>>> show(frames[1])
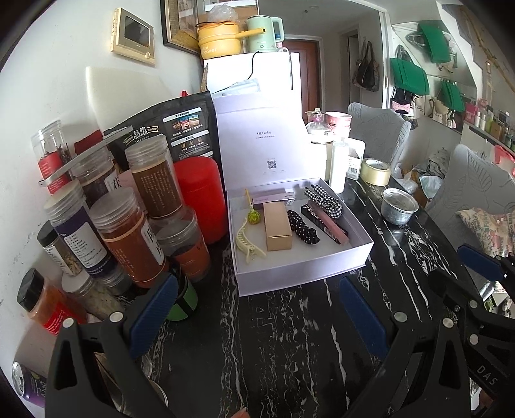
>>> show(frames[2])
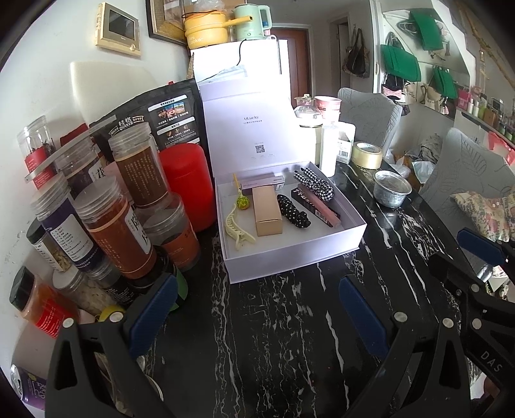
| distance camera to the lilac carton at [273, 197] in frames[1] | 40.8 centimeters |
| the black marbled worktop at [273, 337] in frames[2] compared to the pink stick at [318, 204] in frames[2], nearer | The black marbled worktop |
